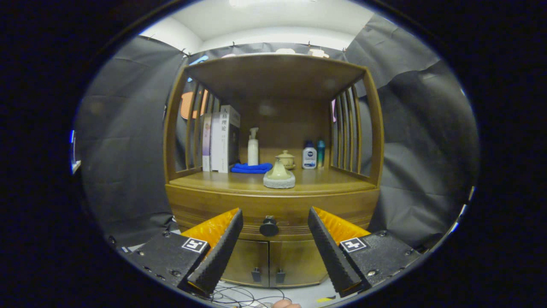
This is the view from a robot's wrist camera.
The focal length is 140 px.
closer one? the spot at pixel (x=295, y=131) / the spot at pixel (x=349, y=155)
The spot at pixel (x=349, y=155)
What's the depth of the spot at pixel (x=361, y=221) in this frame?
26.2 cm
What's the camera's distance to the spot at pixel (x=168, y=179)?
26.6 cm
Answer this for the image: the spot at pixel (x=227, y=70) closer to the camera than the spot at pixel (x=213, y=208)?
Nope
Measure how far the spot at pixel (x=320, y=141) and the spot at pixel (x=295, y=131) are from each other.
12.3 cm
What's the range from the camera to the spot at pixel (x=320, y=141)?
58.2 cm
